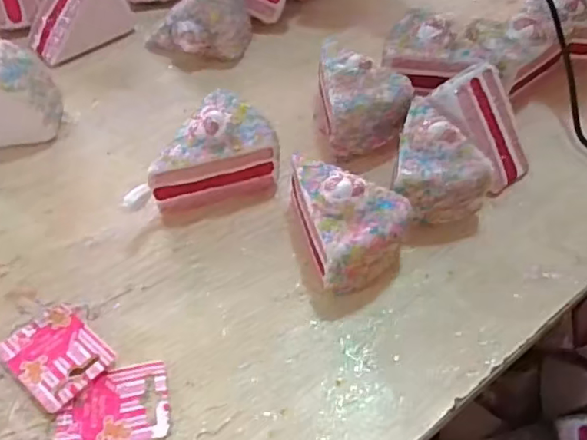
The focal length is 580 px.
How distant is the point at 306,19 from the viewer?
560 millimetres

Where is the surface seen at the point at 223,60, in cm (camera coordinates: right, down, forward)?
(-6.1, -14.1, 51.0)

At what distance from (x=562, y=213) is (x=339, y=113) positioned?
6.95 inches

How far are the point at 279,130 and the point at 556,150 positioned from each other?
0.711ft

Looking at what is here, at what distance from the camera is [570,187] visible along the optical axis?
1.402ft

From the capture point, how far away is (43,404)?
1.044 feet

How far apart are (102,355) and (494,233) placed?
267 millimetres

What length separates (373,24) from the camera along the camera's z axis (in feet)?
1.85

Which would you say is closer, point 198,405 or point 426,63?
point 198,405

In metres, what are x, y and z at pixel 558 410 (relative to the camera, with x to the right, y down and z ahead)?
(0.252, 0.181, 0.551)

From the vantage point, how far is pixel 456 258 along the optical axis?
0.39m

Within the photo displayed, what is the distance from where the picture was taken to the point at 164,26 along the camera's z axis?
502 mm

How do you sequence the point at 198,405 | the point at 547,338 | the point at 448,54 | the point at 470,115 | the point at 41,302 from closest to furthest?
the point at 198,405
the point at 41,302
the point at 470,115
the point at 448,54
the point at 547,338

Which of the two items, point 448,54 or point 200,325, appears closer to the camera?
point 200,325

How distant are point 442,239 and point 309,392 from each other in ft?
0.47

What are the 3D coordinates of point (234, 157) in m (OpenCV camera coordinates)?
(-0.039, -0.042, 0.383)

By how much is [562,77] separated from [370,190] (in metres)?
0.23

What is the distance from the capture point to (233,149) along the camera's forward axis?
1.253ft

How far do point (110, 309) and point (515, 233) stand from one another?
27.5cm

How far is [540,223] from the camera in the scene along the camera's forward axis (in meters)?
0.41

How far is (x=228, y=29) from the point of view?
19.41 inches

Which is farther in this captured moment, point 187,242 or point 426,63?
point 426,63

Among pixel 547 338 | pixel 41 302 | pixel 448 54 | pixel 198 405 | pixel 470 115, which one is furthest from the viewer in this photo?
pixel 547 338
